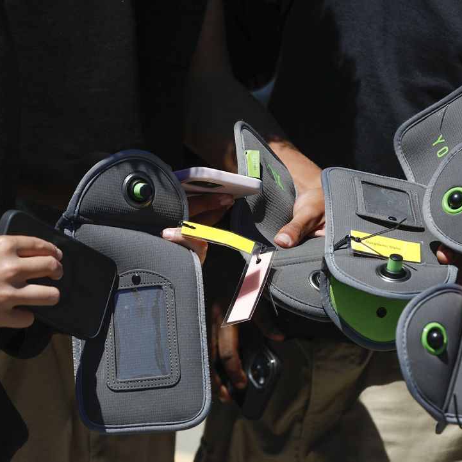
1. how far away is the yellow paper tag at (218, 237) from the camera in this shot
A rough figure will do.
approx. 768 mm
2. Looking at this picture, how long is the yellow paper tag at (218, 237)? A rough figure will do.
approx. 61 mm
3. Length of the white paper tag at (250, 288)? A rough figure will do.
approx. 69 mm
